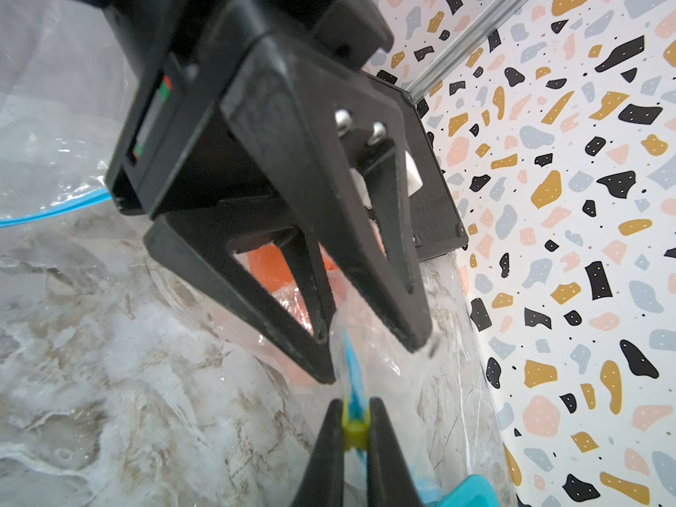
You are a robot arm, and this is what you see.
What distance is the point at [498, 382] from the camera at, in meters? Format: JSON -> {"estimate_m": 0.505}
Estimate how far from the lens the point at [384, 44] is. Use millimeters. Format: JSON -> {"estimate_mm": 95}
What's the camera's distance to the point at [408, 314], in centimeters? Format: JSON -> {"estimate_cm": 8.5}
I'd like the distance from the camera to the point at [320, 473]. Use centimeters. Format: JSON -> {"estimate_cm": 6.5}
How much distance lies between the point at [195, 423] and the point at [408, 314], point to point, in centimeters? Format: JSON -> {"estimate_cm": 21.2}
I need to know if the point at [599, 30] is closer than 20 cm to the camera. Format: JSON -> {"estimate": false}
